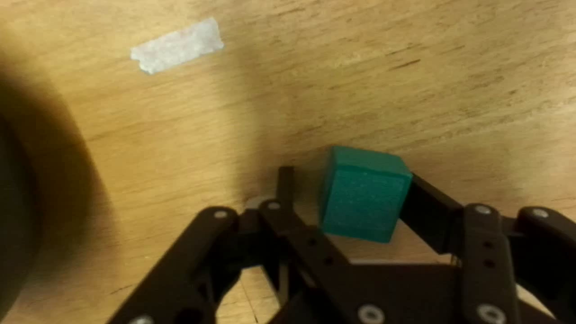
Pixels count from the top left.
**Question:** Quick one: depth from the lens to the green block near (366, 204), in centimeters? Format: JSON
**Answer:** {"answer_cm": 14.0}

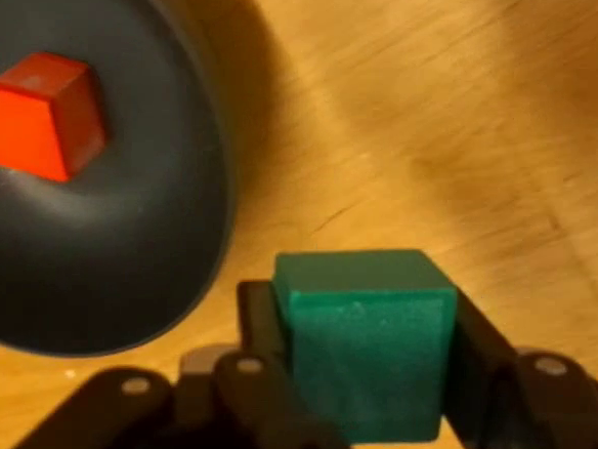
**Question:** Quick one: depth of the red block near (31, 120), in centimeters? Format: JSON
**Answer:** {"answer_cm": 25.0}

